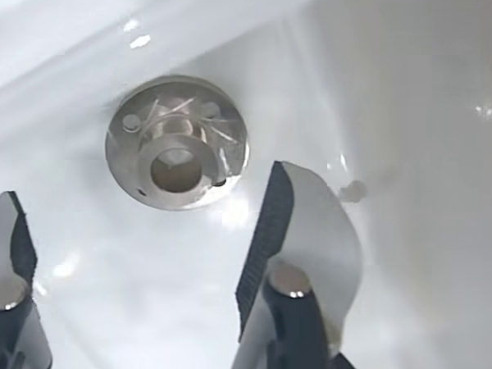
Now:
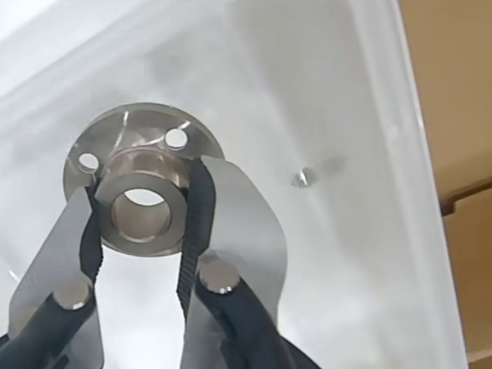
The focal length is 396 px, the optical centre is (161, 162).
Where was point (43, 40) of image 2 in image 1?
[64, 13]
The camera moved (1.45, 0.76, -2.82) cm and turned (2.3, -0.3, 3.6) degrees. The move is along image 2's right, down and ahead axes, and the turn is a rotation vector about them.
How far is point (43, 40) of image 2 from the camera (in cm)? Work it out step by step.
Match in image 1: (64, 13)
Lens distortion: small
Without the rotation = (64, 13) rotated by (-2.3, 0.3, -3.6) degrees = (59, 37)
Disparity in x = 59 - 43 = 16 px
Pixels from centre = 59 - 161 = -102 px
Depth = (focal length * move right - pixels from centre * move ahead) / disparity = (396 * 1.45 - (-102) * (-2.82)) / 16 = (574.2 - 287.64) / 16 = 286.56 / 16 = 17.9 cm
